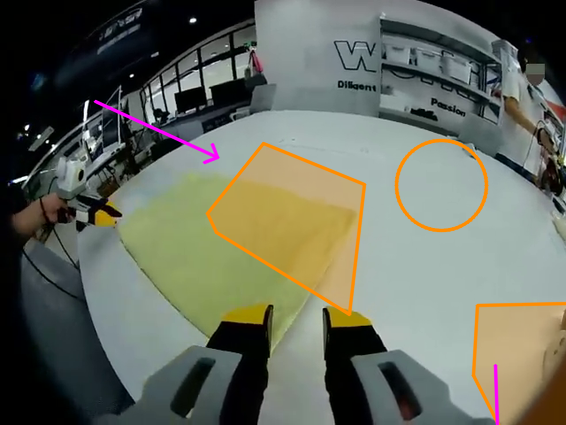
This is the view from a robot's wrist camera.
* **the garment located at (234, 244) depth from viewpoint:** 8.4 in
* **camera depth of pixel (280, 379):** 4.1 in
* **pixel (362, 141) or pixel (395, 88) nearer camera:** pixel (362, 141)
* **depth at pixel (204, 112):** 74.7 in
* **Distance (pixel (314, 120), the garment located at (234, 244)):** 26.6 in
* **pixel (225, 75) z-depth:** 109.6 in
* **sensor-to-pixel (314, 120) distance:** 27.3 in
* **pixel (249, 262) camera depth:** 7.6 in
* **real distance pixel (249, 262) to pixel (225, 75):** 166.6 in
